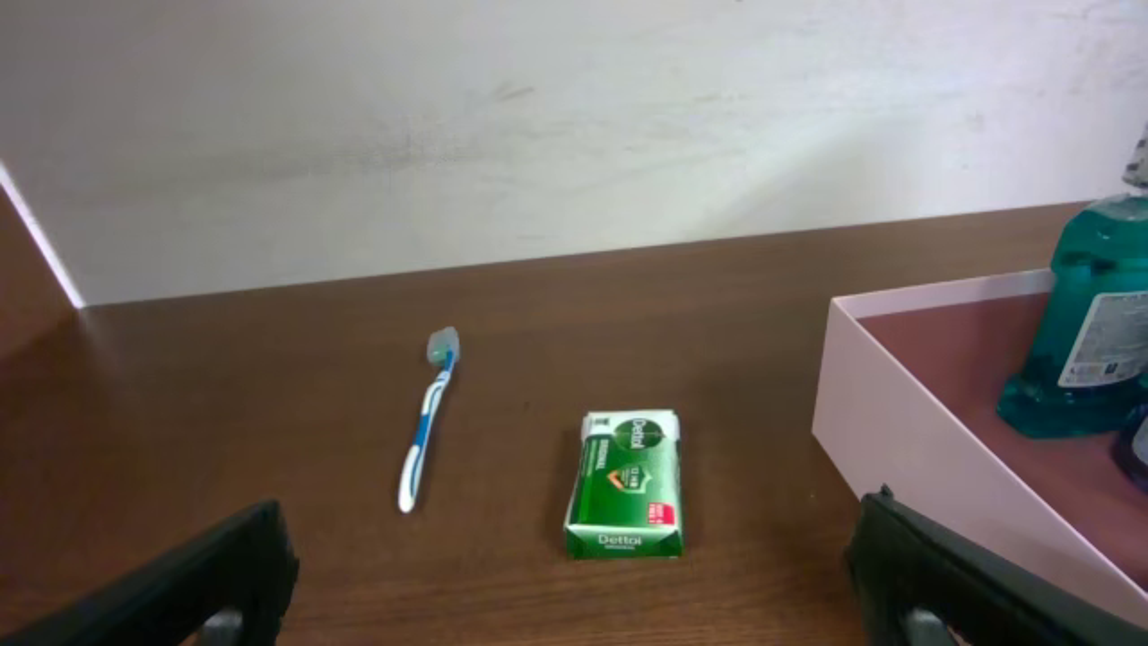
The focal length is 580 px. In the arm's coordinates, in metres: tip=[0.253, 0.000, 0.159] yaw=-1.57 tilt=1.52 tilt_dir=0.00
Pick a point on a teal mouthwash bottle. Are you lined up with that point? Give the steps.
Teal mouthwash bottle: pixel (1073, 393)
Spot straight below the gripper: below the picture
Offset right in the picture ~ 0.251 m
Offset up in the picture ~ 0.180 m
Picture right, in the arm's axes = (cos(yaw), sin(yaw)) = (cos(-1.57), sin(-1.57)) = (0.001, -1.000)
Picture up, in the arm's axes = (-sin(yaw), cos(yaw)) = (1.000, 0.001)
Move = offset right * picture right + offset up * picture up = 0.251 * (0.001, -1.000) + 0.180 * (1.000, 0.001) = (0.180, -0.251) m
Target = tip + move = (0.253, 0.000) + (0.180, -0.251) = (0.433, -0.251) m
Length of the move = sqrt(0.180**2 + (-0.251)**2) = 0.309 m
Lined up (within 0.02 m)? 0.309 >= 0.02, so no
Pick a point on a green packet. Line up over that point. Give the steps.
Green packet: pixel (623, 514)
Spot straight below the gripper: below the picture
Offset right in the picture ~ 0.010 m
Offset up in the picture ~ 0.134 m
Picture right, in the arm's axes = (cos(yaw), sin(yaw)) = (cos(-1.57), sin(-1.57)) = (0.001, -1.000)
Picture up, in the arm's axes = (-sin(yaw), cos(yaw)) = (1.000, 0.001)
Move = offset right * picture right + offset up * picture up = 0.010 * (0.001, -1.000) + 0.134 * (1.000, 0.001) = (0.134, -0.010) m
Target = tip + move = (0.253, 0.000) + (0.134, -0.010) = (0.387, -0.010) m
Length of the move = sqrt(0.134**2 + (-0.010)**2) = 0.134 m
Lined up before the move (within 0.02 m)? 0.134 >= 0.02, so no
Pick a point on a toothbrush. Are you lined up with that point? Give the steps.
Toothbrush: pixel (443, 350)
Spot straight below the gripper: below the picture
Offset right in the picture ~ -0.119 m
Offset up in the picture ~ 0.326 m
Picture right, in the arm's axes = (cos(yaw), sin(yaw)) = (cos(-1.57), sin(-1.57)) = (0.001, -1.000)
Picture up, in the arm's axes = (-sin(yaw), cos(yaw)) = (1.000, 0.001)
Move = offset right * picture right + offset up * picture up = -0.119 * (0.001, -1.000) + 0.326 * (1.000, 0.001) = (0.326, 0.119) m
Target = tip + move = (0.253, 0.000) + (0.326, 0.119) = (0.579, 0.119) m
Length of the move = sqrt(0.326**2 + 0.119**2) = 0.347 m
Lined up (within 0.02 m)? 0.347 >= 0.02, so no
